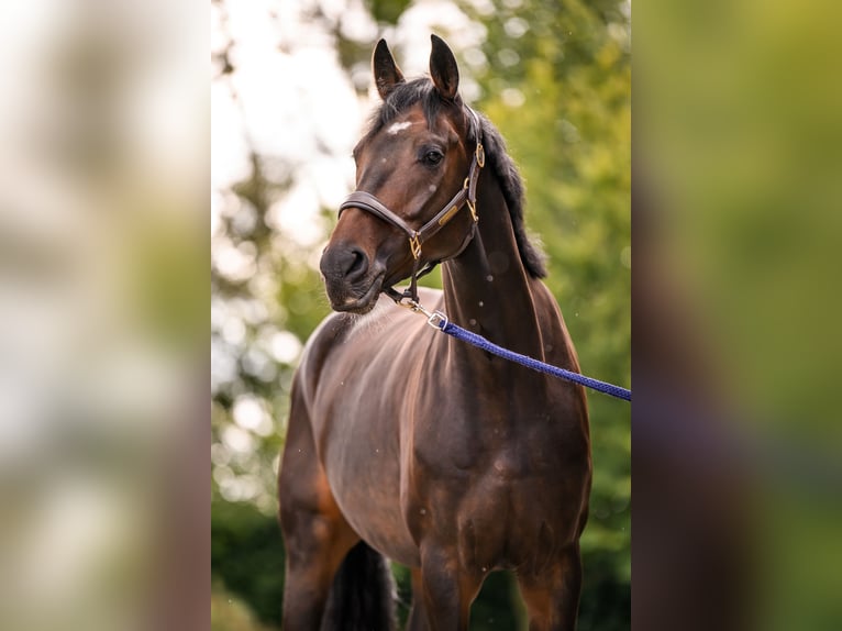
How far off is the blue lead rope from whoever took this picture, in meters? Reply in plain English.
3.32 meters.
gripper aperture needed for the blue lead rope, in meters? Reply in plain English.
0.02 meters wide.
